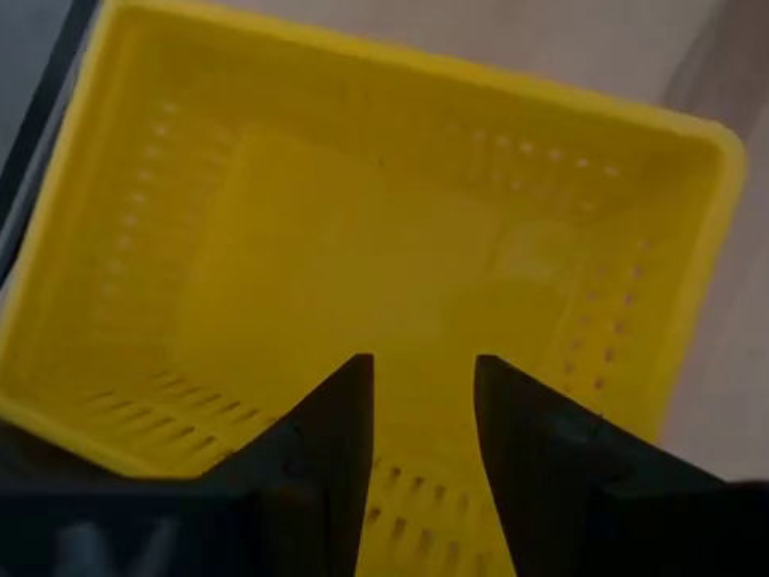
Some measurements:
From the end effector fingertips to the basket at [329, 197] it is 5.0 in.
